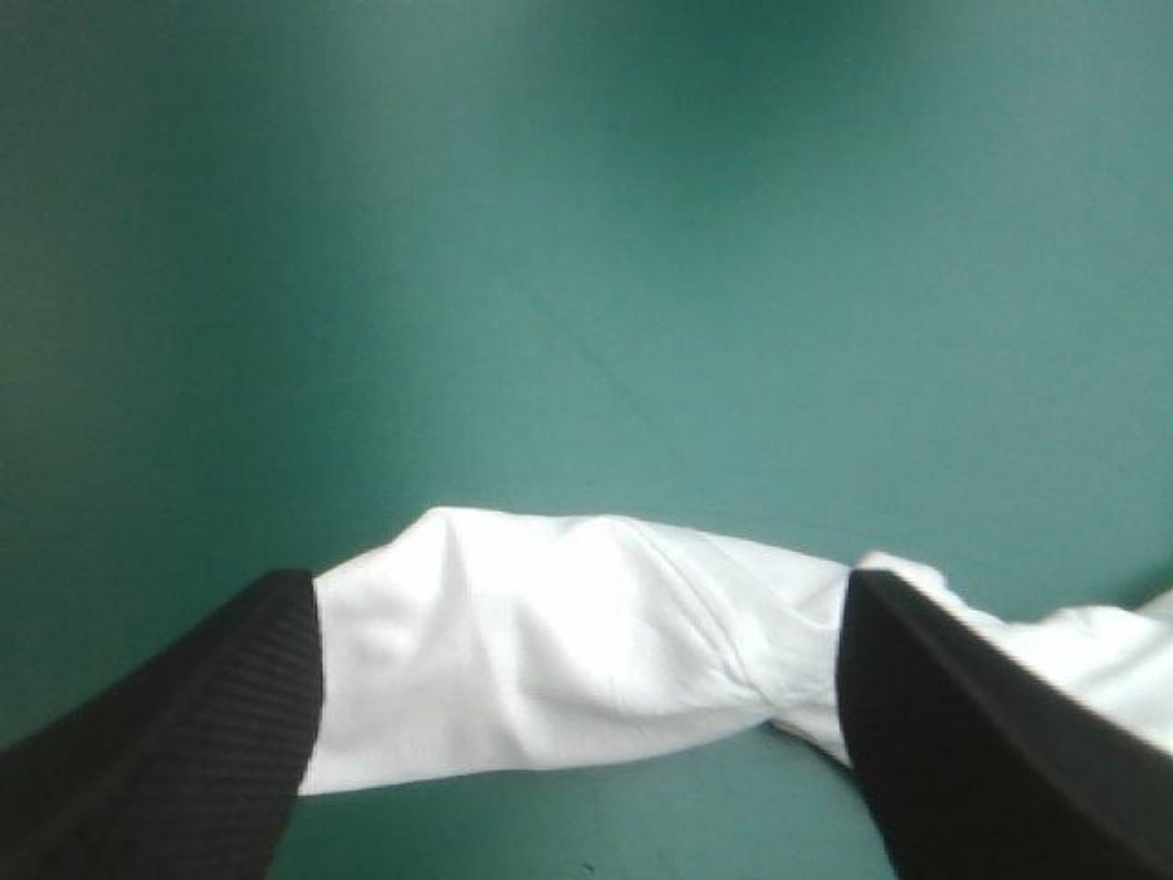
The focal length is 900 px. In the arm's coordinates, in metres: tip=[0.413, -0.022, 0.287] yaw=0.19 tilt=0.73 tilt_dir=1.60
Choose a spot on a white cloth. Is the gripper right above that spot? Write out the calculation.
White cloth: pixel (495, 640)
Spot straight below the gripper: (504, 699)
Gap right in the image ≈ -0.002 m
Gap up in the image ≈ 0.019 m
Image right, in the arm's axes = (cos(yaw), sin(yaw)) = (cos(0.19), sin(0.19)) = (0.982, 0.189)
Image up, in the arm's axes = (-sin(yaw), cos(yaw)) = (-0.189, 0.982)
Move = gap right × image right + gap up × image up = -0.002 × (0.982, 0.189) + 0.019 × (-0.189, 0.982) = (-0.006, 0.018) m
Goal = tip + move = (0.413, -0.022) + (-0.006, 0.018) = (0.407, -0.004) m
Distance to move = √((-0.006)² + 0.018²) = 0.019 m
Lined up (within 0.02 m)? 0.019 < 0.02, so yes
